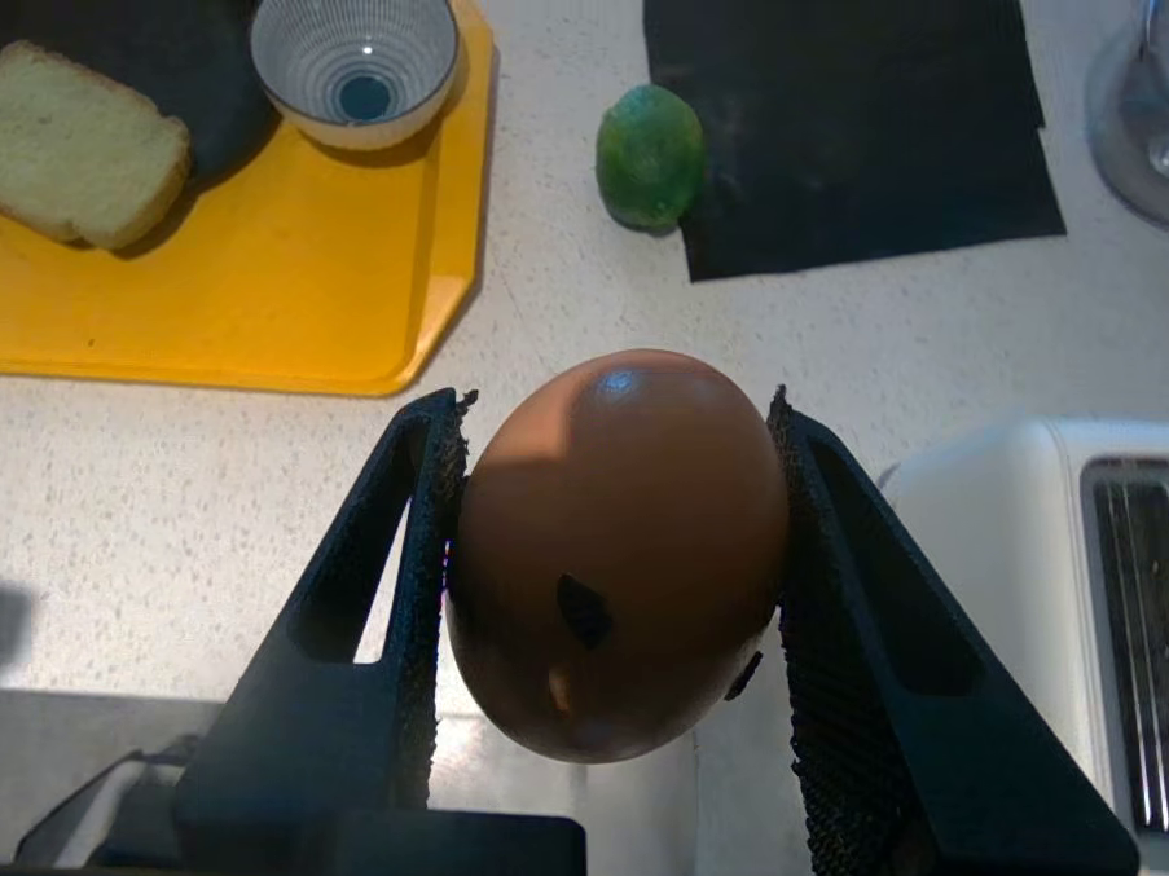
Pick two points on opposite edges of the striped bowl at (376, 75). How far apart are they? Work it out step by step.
Physical size ≈ 10.5 cm
Opposite edges: (259, 75), (453, 75)
Size in the image = 453 - 259 = 194 px
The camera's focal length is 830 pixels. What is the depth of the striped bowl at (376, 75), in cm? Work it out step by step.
Depth = focal length × physical size / size in the image = 830 × 10.5 / 194 = 44.9 cm
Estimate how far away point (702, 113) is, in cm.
51.7
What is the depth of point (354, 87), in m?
0.498
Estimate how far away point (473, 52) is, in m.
0.485
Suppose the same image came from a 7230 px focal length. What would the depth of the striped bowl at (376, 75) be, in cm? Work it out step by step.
Depth = focal length × physical size / size in the image = 7230 × 10.5 / 194 = 391.3 cm
